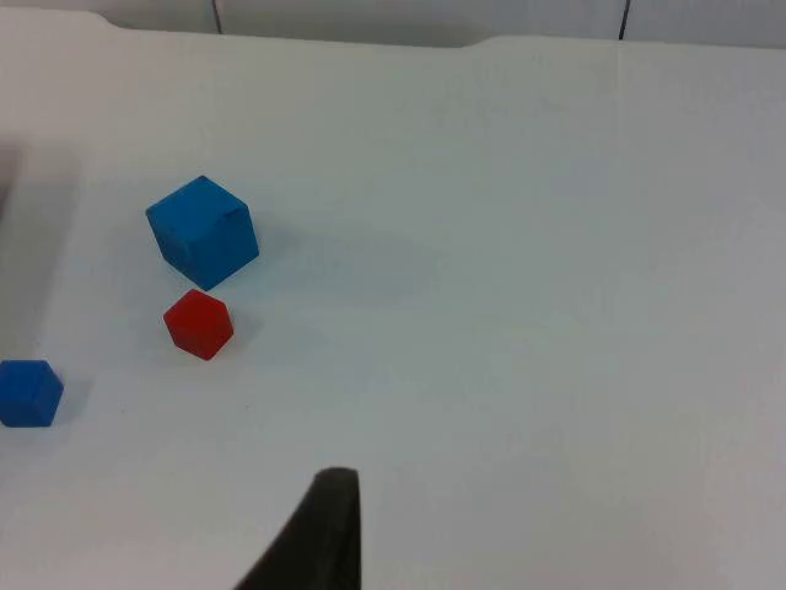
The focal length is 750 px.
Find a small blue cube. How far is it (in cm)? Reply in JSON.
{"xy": [27, 393], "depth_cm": 43.8}
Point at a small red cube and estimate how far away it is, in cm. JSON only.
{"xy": [198, 322], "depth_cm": 46.7}
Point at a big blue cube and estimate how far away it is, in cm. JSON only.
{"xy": [203, 232], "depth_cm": 48.9}
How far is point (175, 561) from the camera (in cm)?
39.9
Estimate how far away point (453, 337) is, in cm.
49.0
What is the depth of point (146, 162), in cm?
61.6
